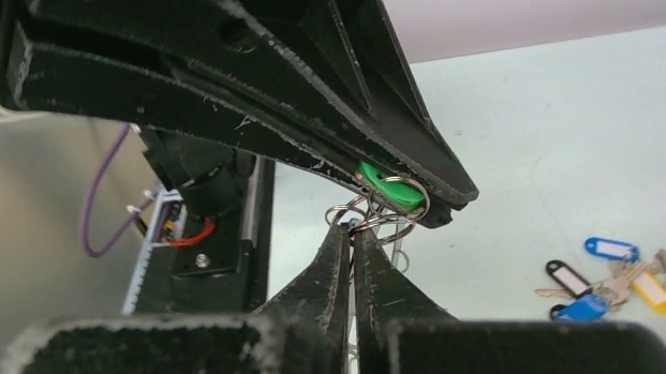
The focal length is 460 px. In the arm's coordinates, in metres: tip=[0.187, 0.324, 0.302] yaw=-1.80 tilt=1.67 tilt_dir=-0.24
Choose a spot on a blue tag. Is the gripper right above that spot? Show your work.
Blue tag: at (615, 250)
Going straight down, the gripper lands at: (353, 234)
Offset right in the picture ≈ 0.223 m
Offset up in the picture ≈ 0.174 m (measured in the arm's xy plane; from this camera angle, the point appears below the landing spot)
Picture right, in the arm's axes = (cos(yaw), sin(yaw)) = (cos(-1.80), sin(-1.80)) = (-0.227, -0.974)
Picture up, in the arm's axes = (-sin(yaw), cos(yaw)) = (0.974, -0.227)
Move = offset right × picture right + offset up × picture up = 0.223 × (-0.227, -0.974) + 0.174 × (0.974, -0.227) = (0.119, -0.257) m
Target = tip + move = (0.187, 0.324) + (0.119, -0.257) = (0.306, 0.067) m
Distance to move = √(0.119² + (-0.257)²) = 0.283 m
Lined up (within 0.02 m)? 0.283 ≥ 0.02, so no
